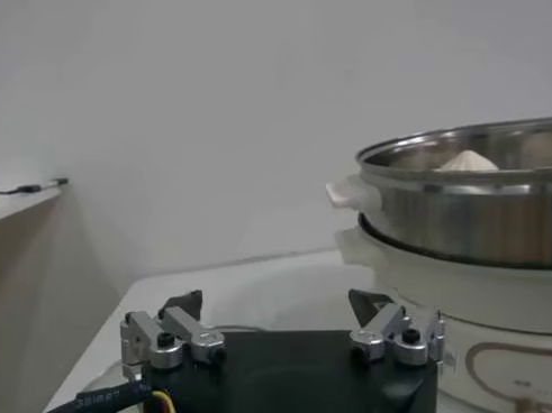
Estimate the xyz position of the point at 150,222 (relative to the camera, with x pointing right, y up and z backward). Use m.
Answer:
(-0.244, -0.031, -0.703)

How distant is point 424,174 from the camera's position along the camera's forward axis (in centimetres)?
29.3

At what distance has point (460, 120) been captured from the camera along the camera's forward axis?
2.259ft

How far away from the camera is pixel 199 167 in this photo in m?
0.683

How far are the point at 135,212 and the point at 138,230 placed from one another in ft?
0.119

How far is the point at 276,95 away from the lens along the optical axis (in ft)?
2.163

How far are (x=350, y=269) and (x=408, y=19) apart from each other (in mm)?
439

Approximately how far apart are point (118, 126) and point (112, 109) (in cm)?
3.1

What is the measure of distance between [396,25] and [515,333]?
21.22 inches

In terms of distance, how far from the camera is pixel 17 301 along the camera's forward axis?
0.727 meters

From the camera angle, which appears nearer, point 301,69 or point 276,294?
point 276,294

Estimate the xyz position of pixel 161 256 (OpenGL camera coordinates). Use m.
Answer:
(-0.228, -0.099, -0.720)

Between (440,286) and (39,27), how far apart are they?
723mm

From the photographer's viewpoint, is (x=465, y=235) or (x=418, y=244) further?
(x=418, y=244)

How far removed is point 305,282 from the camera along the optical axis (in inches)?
24.24

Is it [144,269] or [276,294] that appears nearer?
[276,294]

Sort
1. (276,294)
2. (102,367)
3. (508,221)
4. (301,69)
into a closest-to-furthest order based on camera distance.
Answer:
(508,221) → (102,367) → (276,294) → (301,69)

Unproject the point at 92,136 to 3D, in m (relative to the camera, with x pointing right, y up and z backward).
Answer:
(-0.336, 0.129, -0.659)

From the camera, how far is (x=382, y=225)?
14.10 inches

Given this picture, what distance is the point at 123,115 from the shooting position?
0.653 meters

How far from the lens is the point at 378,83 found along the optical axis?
2.175 feet

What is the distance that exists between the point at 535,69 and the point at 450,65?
154mm

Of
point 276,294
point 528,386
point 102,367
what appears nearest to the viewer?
point 528,386
